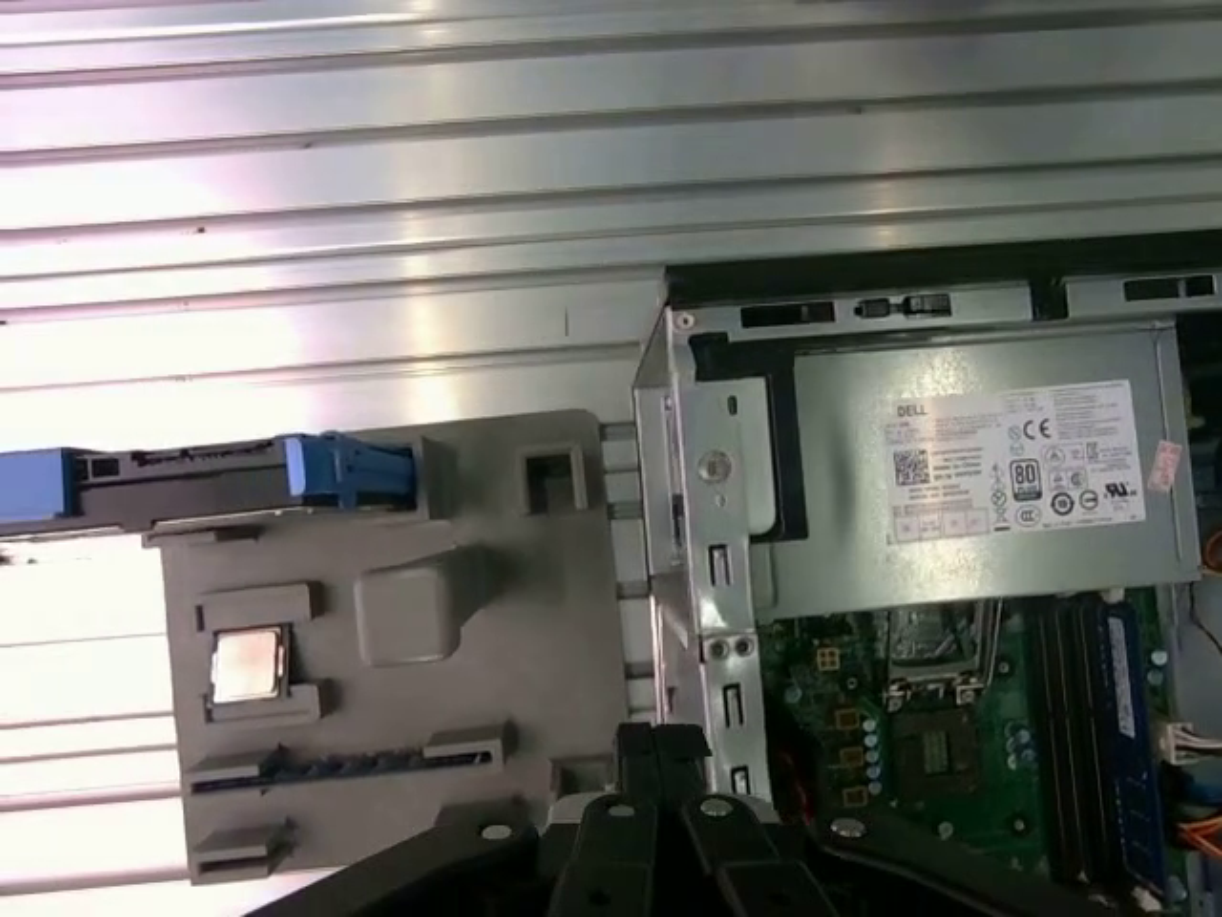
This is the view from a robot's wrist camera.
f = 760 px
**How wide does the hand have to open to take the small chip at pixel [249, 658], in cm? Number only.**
3

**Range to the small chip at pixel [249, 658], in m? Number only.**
0.36

